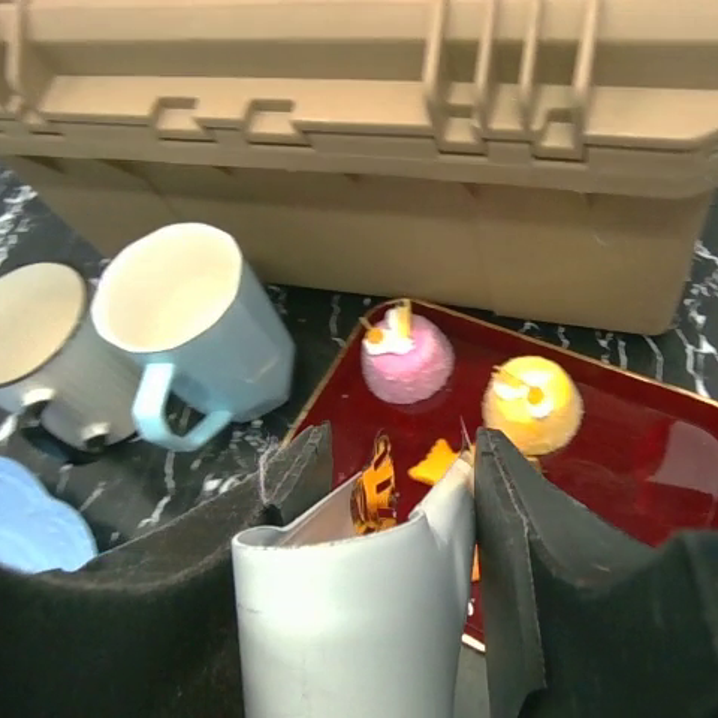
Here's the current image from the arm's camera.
If the light-blue mug at (x=184, y=313) is pushed straight away from the round yellow toy cake at (x=533, y=404), which way does the light-blue mug at (x=184, y=313) slide in the image, right or left?
Answer: left
Moving the light-blue mug at (x=184, y=313) only sideways to close the gap with the pink cake at (x=409, y=374), does it go right or left?
Answer: right
A horizontal scan of the image sees the white mug at (x=35, y=362) before the pink cake at (x=409, y=374). At which edge, left or right, does the scan finish?
Answer: right
